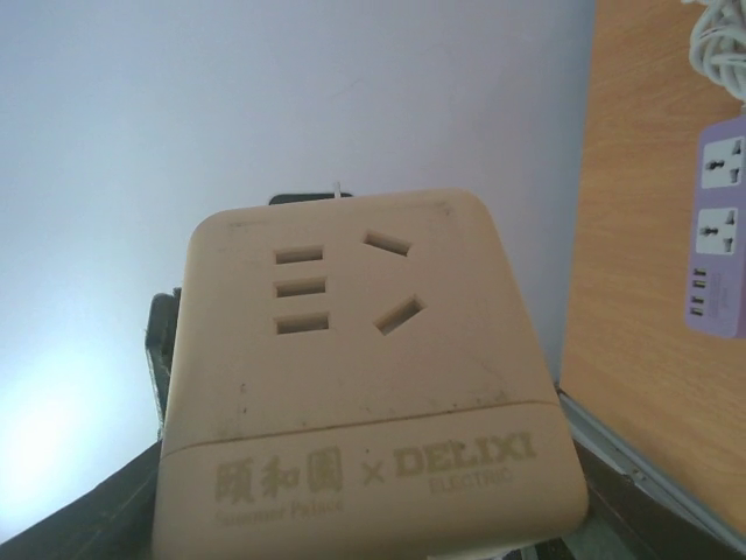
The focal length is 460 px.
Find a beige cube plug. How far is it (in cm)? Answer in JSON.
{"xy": [364, 408], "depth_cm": 6.2}
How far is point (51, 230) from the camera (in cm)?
58.5
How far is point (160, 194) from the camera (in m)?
0.588
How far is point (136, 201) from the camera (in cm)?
58.7
